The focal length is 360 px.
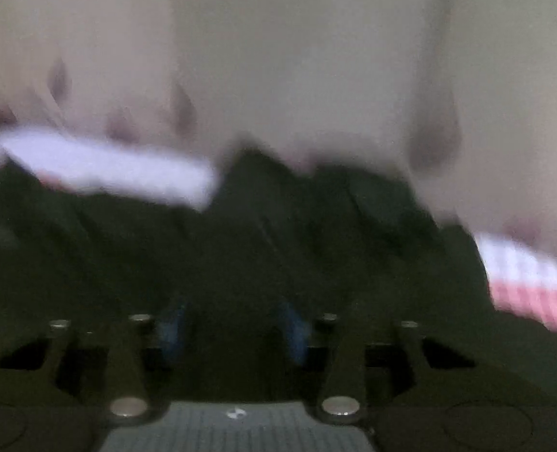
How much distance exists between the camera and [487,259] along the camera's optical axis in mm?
300

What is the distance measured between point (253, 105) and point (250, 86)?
2.1 centimetres

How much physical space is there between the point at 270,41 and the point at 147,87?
181 millimetres

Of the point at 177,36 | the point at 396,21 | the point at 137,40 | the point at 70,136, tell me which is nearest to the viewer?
the point at 396,21

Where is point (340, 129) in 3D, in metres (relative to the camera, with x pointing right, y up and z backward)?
(0.060, 0.091, -0.333)

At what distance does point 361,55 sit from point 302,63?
5.5 cm

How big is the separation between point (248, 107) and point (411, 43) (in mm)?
170

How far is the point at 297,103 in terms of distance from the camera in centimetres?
33.1

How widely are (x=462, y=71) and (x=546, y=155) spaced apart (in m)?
0.110

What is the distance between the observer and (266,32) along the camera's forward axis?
29.2 cm

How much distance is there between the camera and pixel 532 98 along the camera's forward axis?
0.228 m

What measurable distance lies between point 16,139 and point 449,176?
598mm

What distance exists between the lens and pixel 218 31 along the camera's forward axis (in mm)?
297

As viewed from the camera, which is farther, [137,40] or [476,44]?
[137,40]

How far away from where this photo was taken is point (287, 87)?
1.059ft

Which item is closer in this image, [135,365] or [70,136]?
[135,365]

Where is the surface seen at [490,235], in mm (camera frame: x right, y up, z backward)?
(216, -10, -321)

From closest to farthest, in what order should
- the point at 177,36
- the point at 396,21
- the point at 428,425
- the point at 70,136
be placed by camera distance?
the point at 428,425 → the point at 396,21 → the point at 177,36 → the point at 70,136

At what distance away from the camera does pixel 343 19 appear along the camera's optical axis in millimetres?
272

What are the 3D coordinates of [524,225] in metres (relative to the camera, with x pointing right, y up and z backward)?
(0.248, 0.000, -0.301)

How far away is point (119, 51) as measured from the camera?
0.379m

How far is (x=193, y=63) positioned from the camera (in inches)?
12.77

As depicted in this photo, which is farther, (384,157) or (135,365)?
(384,157)
